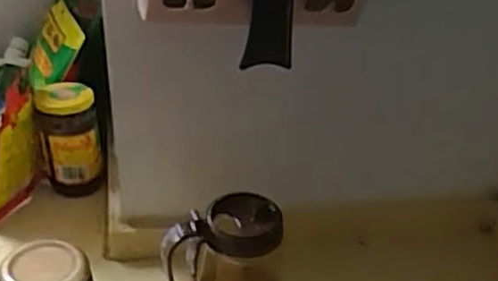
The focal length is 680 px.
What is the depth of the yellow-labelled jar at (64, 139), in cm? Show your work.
Opposite edges: (59, 82), (78, 197)
Physical span: about 14.0 cm
Apparent span = sqrt((78 - 59)^2 + (197 - 82)^2) = 117 px
Distance = focal length * physical span / apparent span = 680 * 14.0 / 117 = 81.4 cm
